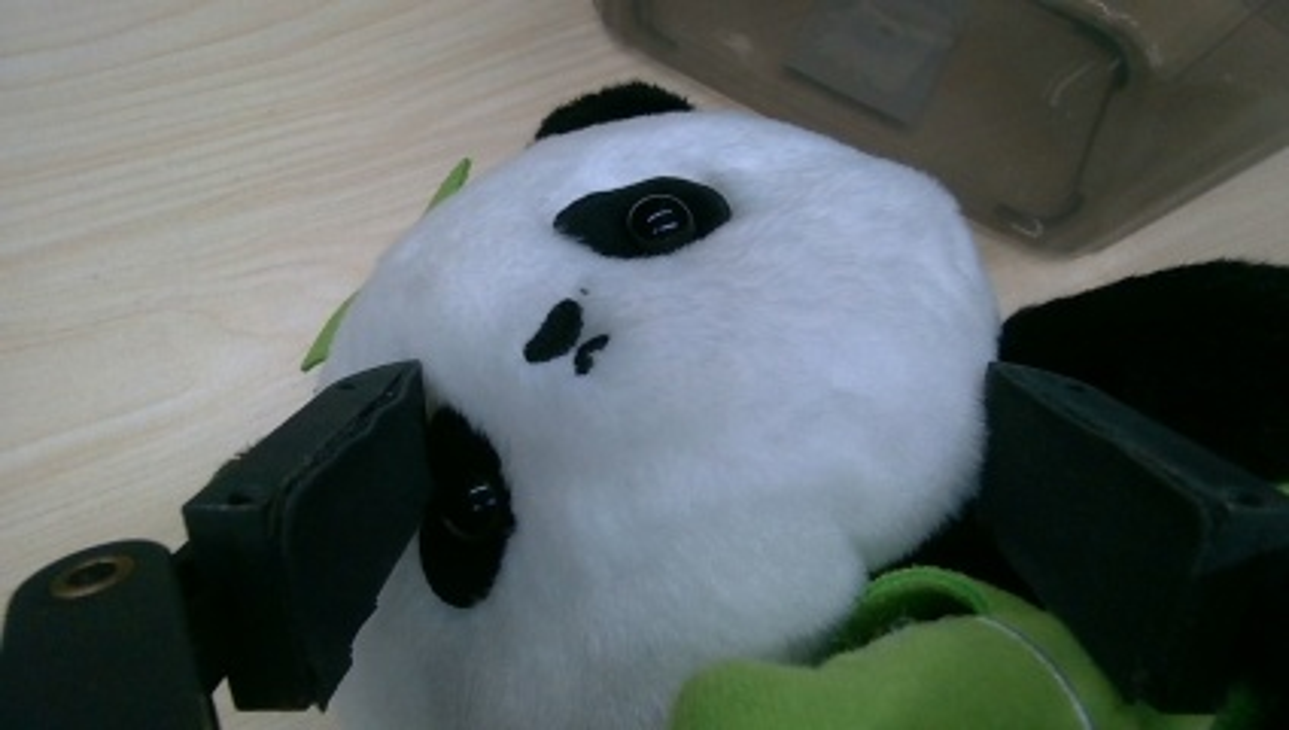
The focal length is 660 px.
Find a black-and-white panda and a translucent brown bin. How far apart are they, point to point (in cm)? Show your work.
Black-and-white panda: at (685, 442), depth ~ 7.3 cm
Translucent brown bin: at (974, 107), depth ~ 23.9 cm
Gap in the image plane ~ 15.5 cm
Depth gap = 23.9 - 7.3 = 16.6 cm
Straight-line distance = sqrt(gap in the image plane**2 + depth gap**2) = sqrt(15.5**2 + 16.6**2) = 22.7 cm
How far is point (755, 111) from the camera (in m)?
0.23
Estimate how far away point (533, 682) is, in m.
0.07
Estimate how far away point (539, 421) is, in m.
0.08
